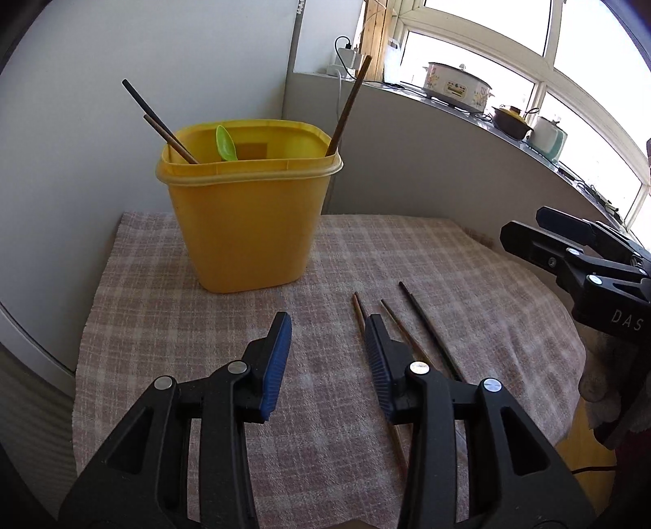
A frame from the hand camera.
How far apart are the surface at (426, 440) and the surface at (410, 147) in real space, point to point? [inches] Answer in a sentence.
The estimated distance from the surface at (410, 147) to the surface at (426, 440) is 18.1 inches.

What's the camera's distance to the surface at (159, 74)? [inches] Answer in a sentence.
The z-distance from the camera to the surface at (159, 74) is 7.9 inches.

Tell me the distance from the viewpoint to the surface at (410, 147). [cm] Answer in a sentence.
Along the camera's viewing axis, the surface at (410, 147) is 41.0 centimetres out.

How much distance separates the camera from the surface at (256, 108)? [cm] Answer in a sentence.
The surface at (256, 108) lies at roughly 40.2 centimetres from the camera.

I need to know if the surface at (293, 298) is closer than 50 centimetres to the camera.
Yep

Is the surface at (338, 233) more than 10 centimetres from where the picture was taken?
Yep

